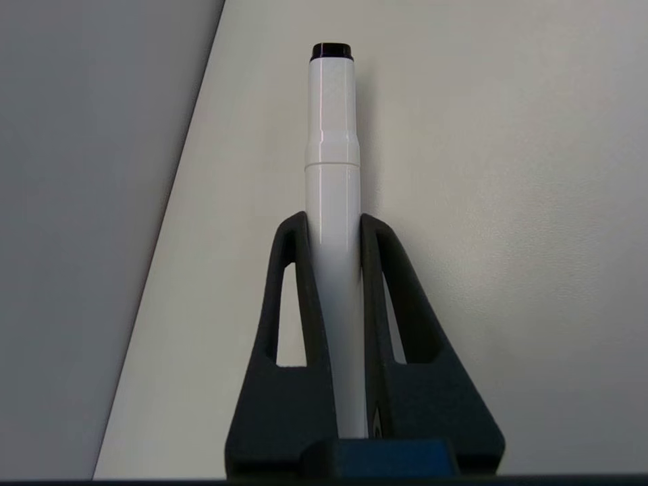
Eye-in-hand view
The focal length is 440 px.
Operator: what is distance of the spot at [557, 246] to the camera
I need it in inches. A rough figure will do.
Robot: 5 in or so.
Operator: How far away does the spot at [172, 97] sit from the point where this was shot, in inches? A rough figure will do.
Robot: The spot at [172, 97] sits about 7 in away.
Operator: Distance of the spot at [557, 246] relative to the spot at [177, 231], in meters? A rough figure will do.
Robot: I get 0.15 m.
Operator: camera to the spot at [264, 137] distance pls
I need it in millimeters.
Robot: Approximately 180 mm.
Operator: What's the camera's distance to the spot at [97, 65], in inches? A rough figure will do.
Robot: Looks like 6 in.
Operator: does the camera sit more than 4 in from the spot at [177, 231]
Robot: Yes
